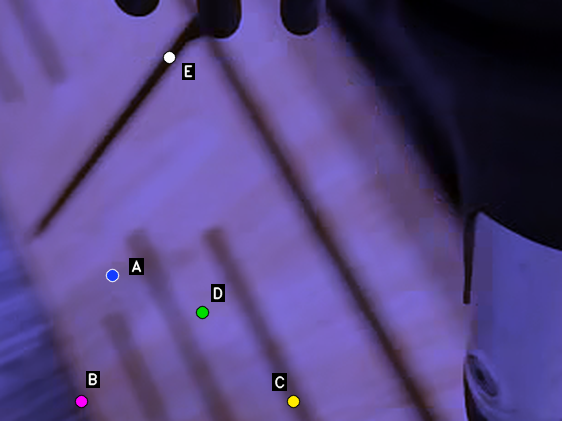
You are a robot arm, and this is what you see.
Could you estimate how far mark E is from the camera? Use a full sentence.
From the lens, mark E is about 41.6 centimeters away.
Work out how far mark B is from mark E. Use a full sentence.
The vector from mark B to mark E has a length of 43.1 centimeters.
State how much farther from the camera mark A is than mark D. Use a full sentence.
The difference in camera distance, mark A minus mark D, is 7.8 centimeters.
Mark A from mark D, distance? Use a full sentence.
The direct distance between mark A and mark D works out to 12.7 centimeters.
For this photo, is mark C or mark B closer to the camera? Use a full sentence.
Weighing mark C against mark B for camera distance, the nearer is mark C.
